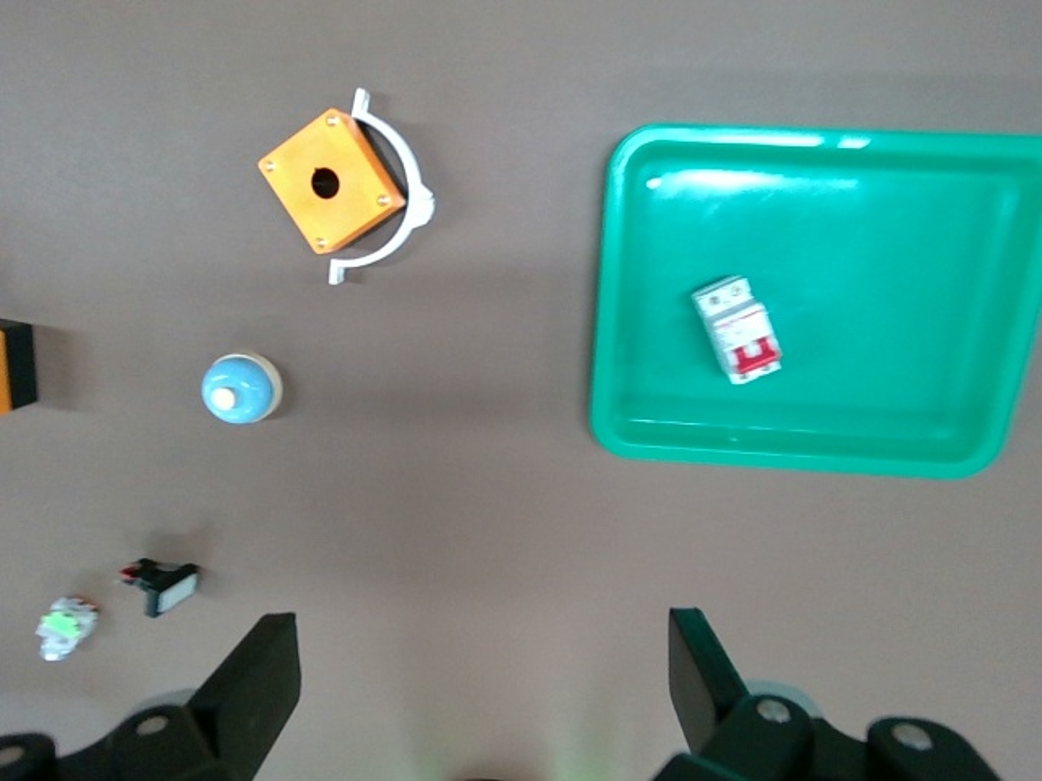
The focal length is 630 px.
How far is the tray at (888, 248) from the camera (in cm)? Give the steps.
Actual size ≈ 26.4 cm
Opposite edges: (810, 469), (827, 131)
Apparent size = √((827 − 810)² + (469 − 131)²) = 338 px
Distance from the camera = focal length × actual size / apparent size = 630 × 26.4 / 338 = 49.2 cm
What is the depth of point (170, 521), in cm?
61.8
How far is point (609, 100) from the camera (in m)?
0.479
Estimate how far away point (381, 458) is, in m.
0.579
